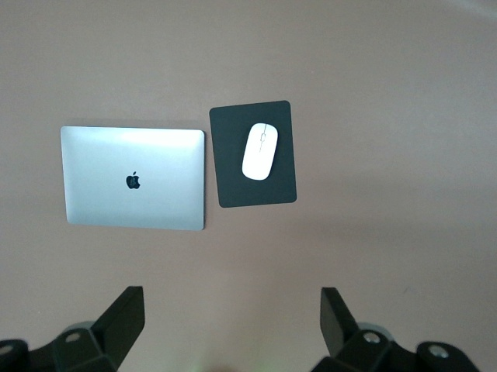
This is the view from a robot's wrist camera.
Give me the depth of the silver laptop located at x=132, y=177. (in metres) Somewhere near 0.633 m.
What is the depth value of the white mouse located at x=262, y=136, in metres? It's roughly 0.591 m from the lens.
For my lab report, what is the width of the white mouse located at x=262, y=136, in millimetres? Roughly 57 mm.
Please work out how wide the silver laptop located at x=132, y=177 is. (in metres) That'd be about 0.211 m.
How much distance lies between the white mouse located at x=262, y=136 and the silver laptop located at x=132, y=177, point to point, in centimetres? 28.8 cm or so.
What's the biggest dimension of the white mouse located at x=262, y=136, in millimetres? That's around 112 mm.
